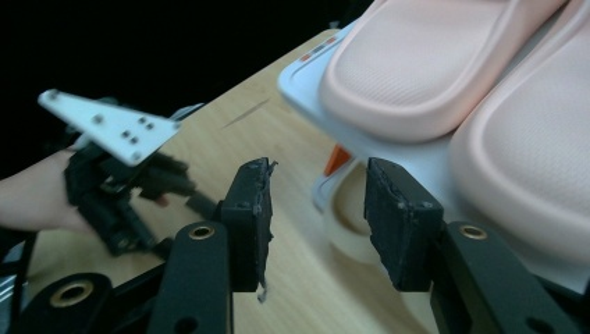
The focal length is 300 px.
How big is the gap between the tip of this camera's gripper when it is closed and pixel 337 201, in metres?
0.171

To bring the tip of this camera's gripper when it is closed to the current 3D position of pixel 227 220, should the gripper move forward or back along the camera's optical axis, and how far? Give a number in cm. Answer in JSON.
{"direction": "back", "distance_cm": 3.7}

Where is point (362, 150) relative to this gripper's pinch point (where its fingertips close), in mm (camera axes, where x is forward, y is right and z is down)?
(60, 30, -15)

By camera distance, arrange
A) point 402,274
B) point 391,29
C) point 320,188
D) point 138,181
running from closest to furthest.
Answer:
point 402,274 → point 391,29 → point 138,181 → point 320,188

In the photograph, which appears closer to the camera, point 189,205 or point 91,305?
point 91,305

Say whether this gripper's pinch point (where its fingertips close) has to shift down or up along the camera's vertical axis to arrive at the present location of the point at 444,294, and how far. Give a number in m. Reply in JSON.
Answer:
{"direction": "down", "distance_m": 0.024}

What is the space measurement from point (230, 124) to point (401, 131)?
1.136ft

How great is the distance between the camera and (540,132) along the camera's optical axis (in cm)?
12.5

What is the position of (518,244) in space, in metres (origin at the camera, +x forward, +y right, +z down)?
(0.111, 0.083, 0.029)

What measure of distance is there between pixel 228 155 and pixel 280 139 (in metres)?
0.075

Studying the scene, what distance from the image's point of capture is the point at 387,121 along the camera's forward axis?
0.154 m

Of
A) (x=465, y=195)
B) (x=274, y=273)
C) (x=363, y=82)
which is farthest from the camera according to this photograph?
(x=274, y=273)

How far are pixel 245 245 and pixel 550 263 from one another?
11.1 cm

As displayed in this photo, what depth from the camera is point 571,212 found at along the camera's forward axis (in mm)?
105

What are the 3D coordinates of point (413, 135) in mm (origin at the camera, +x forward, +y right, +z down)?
(155, 61, -16)

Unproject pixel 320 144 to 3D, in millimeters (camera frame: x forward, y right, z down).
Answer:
(405, 35, -30)

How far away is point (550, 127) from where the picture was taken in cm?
12.5

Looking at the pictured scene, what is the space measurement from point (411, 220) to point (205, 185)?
35.8cm

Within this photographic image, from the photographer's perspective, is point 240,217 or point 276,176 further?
point 276,176

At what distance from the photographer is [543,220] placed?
10.9cm

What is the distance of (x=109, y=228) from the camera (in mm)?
237

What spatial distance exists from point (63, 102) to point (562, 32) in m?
0.303

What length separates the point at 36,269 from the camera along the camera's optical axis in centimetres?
37.7

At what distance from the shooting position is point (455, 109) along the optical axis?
154 mm

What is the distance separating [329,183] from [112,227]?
0.220 metres

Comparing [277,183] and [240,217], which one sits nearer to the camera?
[240,217]

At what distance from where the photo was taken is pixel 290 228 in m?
0.340
